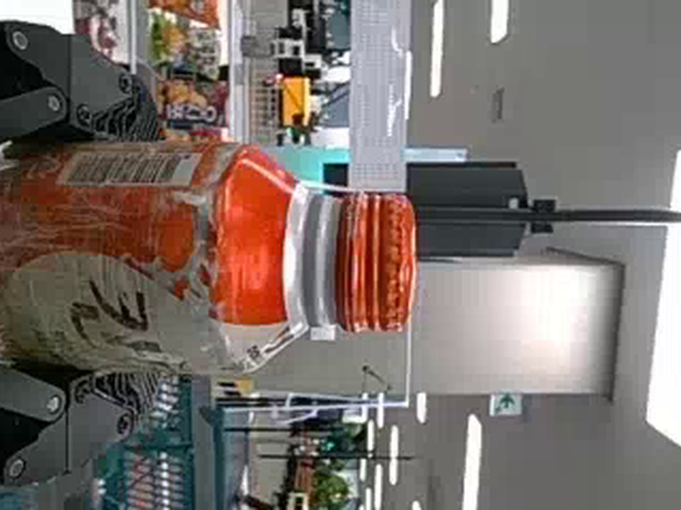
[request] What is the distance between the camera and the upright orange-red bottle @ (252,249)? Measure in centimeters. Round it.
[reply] 12 cm
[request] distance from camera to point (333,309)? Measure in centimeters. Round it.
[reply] 13 cm
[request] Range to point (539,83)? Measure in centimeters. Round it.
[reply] 348 cm
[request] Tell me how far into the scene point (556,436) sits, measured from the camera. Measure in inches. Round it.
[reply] 119 in
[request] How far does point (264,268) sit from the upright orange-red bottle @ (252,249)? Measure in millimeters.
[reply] 6 mm
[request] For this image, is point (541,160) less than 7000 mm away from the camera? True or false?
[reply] True
